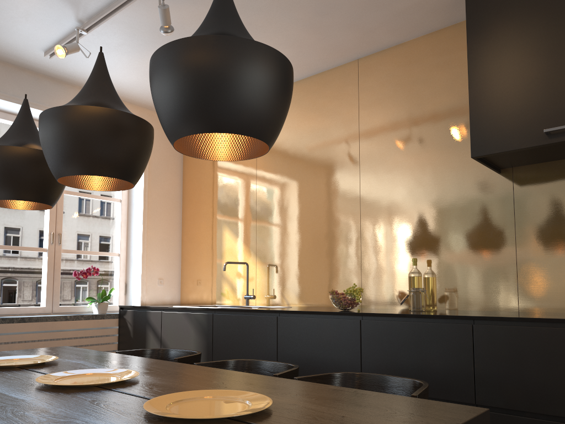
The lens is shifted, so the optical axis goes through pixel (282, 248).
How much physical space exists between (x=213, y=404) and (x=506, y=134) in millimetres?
2061

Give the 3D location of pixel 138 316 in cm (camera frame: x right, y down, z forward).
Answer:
(-124, 58, 420)

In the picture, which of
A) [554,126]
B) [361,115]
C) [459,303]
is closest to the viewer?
[554,126]

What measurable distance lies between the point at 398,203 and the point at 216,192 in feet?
6.39

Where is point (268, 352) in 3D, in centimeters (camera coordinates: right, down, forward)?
(-9, 68, 321)

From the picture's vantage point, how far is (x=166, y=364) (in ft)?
7.21

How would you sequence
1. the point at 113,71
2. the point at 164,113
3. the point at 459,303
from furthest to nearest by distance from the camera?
the point at 113,71, the point at 459,303, the point at 164,113

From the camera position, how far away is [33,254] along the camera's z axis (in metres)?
46.7

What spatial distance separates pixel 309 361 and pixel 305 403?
1.58 meters

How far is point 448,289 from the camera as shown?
317cm

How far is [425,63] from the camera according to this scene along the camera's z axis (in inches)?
133

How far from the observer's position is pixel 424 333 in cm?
252

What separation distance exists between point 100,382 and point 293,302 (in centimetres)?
237

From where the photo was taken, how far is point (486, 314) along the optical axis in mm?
2469

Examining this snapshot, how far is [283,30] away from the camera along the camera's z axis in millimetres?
3335

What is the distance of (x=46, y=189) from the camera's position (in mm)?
2230

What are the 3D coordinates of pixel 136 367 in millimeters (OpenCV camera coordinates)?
(-628, 513, 2101)

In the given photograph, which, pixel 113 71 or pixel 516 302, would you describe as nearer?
pixel 516 302

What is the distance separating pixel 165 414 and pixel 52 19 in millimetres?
3000

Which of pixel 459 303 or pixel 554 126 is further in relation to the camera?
pixel 459 303

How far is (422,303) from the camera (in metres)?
2.98

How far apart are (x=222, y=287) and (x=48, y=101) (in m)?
2.17

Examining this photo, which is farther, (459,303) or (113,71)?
(113,71)
